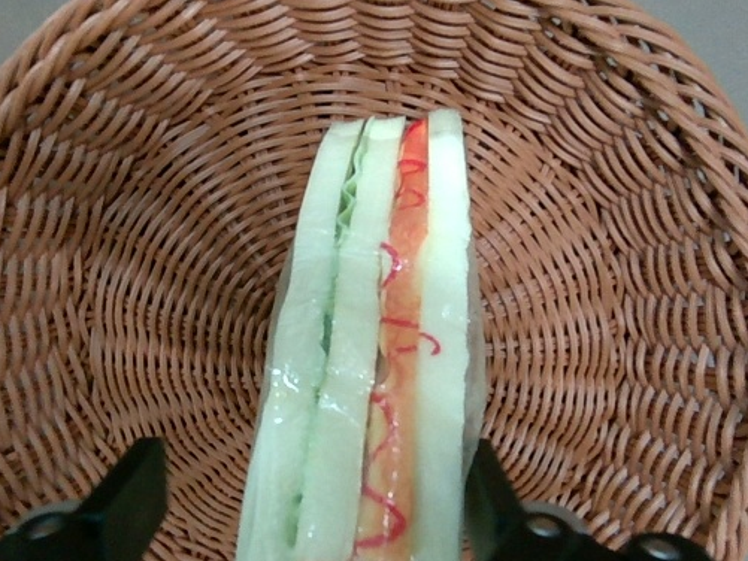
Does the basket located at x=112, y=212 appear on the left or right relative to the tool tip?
Confirmed: left.
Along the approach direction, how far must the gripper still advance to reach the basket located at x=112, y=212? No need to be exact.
Around 3 inches forward.
